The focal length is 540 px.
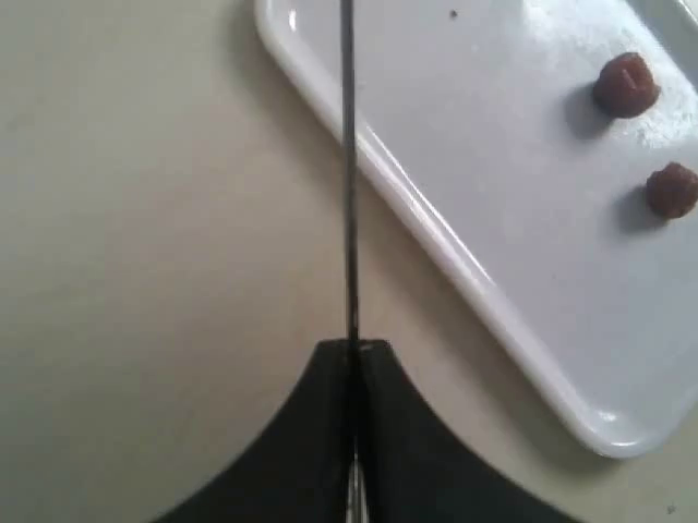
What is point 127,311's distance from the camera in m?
0.203

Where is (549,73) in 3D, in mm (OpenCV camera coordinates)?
(98, -79, 262)

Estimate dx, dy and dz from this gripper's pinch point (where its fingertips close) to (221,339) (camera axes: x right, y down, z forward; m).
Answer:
(-0.050, 0.008, 0.090)

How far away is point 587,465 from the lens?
0.234 meters

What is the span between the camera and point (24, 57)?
0.690ft

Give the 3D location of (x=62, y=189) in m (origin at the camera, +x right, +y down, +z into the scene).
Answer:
(-0.108, -0.018, 0.205)

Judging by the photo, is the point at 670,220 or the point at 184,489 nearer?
the point at 184,489

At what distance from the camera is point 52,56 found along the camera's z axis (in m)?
0.212

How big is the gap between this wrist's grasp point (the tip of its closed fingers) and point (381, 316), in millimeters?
106

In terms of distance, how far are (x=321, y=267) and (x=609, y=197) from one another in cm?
14.4

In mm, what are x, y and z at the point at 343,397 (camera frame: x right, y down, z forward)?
(-1, 27, 91)

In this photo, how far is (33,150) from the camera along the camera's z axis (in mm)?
205

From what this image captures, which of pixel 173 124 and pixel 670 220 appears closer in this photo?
pixel 173 124

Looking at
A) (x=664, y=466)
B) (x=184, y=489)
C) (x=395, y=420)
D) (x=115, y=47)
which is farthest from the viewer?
(x=664, y=466)

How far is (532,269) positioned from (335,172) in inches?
3.91

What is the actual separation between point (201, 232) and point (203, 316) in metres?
0.033

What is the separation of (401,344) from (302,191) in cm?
7.7

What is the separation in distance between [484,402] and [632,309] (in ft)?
0.279

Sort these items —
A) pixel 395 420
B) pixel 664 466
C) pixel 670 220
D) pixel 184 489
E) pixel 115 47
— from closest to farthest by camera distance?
pixel 395 420, pixel 184 489, pixel 115 47, pixel 664 466, pixel 670 220

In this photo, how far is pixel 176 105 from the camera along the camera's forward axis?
220mm

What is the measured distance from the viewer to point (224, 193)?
0.717 ft

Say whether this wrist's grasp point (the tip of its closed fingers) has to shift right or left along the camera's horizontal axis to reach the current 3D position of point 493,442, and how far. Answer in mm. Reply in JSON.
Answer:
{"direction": "right", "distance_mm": 60}

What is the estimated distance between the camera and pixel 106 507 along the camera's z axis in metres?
0.191

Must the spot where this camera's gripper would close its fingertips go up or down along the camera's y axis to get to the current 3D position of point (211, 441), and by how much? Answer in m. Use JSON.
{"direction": "down", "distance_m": 0.045}

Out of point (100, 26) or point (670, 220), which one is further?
point (670, 220)

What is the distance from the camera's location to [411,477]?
0.067 m

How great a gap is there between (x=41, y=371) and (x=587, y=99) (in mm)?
263
